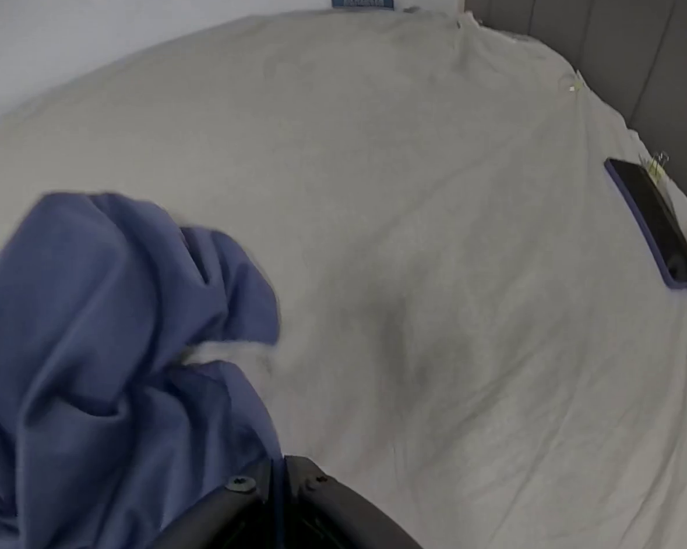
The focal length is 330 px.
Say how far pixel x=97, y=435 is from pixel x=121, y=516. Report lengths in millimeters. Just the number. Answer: 49
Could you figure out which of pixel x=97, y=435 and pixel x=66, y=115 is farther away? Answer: pixel x=66, y=115
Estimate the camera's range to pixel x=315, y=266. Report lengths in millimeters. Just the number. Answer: 218
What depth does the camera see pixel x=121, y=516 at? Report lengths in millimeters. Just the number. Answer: 115
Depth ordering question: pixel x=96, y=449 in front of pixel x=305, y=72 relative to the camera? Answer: Yes.
